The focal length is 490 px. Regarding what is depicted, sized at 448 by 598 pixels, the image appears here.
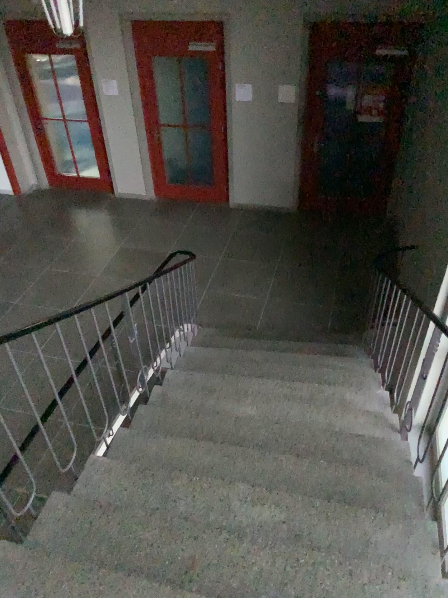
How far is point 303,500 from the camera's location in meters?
2.24

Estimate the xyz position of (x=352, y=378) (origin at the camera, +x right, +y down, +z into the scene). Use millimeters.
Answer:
(992, 657, 3789)

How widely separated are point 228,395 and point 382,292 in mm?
1751

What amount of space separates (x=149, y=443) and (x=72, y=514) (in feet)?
2.23

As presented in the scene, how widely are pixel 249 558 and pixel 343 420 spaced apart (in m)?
1.39

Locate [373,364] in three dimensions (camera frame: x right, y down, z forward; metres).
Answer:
(1.24, 0.59, 4.08)

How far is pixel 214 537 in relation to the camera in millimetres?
1972

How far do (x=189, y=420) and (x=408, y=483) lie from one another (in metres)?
1.25

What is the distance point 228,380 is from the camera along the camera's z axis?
364cm

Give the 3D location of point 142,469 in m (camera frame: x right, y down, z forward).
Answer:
(-0.39, 0.86, 2.41)

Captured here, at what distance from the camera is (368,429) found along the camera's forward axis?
2.97 meters

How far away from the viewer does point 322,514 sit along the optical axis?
84.7 inches

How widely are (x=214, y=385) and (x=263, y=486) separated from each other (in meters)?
1.26

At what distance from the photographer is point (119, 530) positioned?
197 centimetres

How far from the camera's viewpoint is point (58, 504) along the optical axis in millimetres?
2076

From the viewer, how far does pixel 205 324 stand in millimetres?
4875

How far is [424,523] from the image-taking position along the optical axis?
7.19 ft
